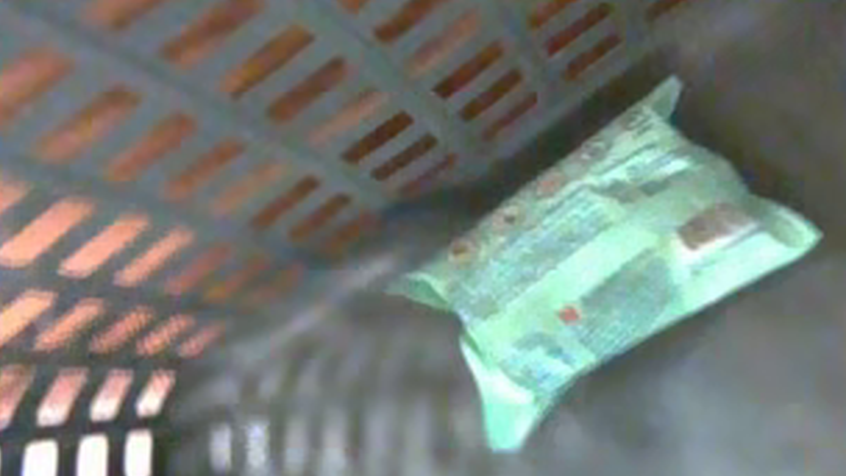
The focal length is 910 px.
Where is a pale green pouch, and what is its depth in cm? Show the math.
Pixel: (638, 232)
Edge pixels: (463, 352), (730, 171)
Apparent size = sqrt((730 - 463)**2 + (352 - 171)**2) = 323 px
Actual size ~ 10.9 cm
Depth = focal length * actual size / apparent size = 910 * 10.9 / 323 = 30.7 cm
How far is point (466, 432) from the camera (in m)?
0.342
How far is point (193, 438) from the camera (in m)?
0.352
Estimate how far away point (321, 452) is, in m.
0.351
